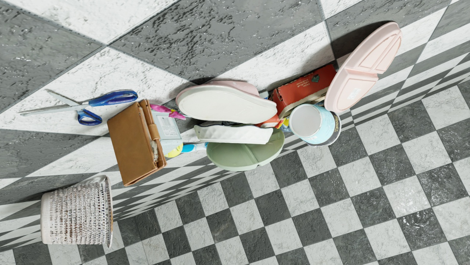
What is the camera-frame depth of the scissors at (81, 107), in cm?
54.0
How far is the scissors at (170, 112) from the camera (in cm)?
67.3
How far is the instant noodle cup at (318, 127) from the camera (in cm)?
80.8
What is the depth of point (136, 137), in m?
0.599
